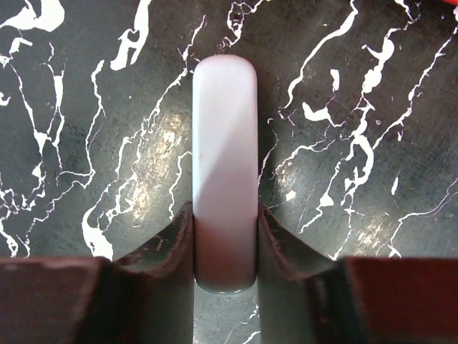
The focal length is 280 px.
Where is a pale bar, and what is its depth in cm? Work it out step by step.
Position in the image: (225, 137)
Edges: (225, 54), (225, 291)
Apparent size = 291 − 54 = 237 px
Actual size ≈ 9.9 cm
Depth = focal length × actual size / apparent size = 280 × 9.9 / 237 = 11.7 cm
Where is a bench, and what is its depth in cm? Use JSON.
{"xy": [86, 143], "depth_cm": 16.3}
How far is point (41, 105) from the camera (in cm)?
16.1
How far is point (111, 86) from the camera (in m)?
0.157
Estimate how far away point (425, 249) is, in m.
0.165
